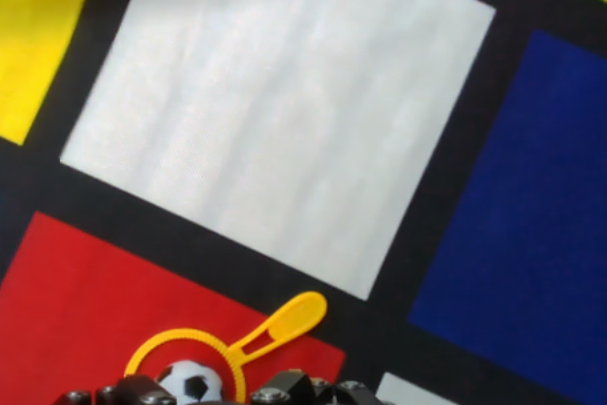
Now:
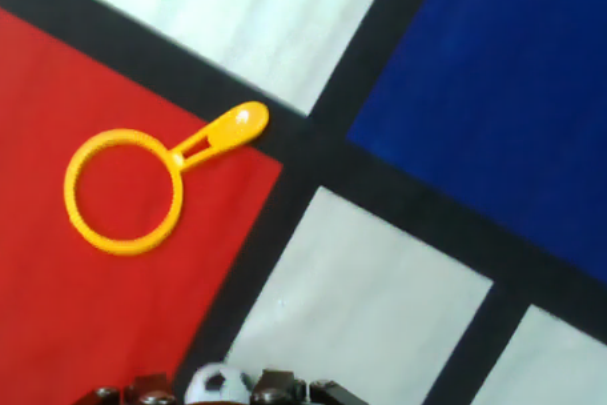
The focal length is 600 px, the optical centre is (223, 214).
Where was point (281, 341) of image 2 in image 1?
out of view
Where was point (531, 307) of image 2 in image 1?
out of view
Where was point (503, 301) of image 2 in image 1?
out of view
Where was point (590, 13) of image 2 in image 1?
out of view
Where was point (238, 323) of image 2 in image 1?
out of view
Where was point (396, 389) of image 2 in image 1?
out of view
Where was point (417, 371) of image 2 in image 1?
out of view
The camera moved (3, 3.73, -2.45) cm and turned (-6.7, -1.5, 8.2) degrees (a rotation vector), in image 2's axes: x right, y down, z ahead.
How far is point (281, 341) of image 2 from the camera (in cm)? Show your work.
In image 1: out of view, so can't triangulate
Depth by eye ≈ 33.0 cm
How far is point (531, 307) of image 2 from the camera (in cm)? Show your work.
In image 1: out of view, so can't triangulate
Depth by eye ≈ 32.2 cm
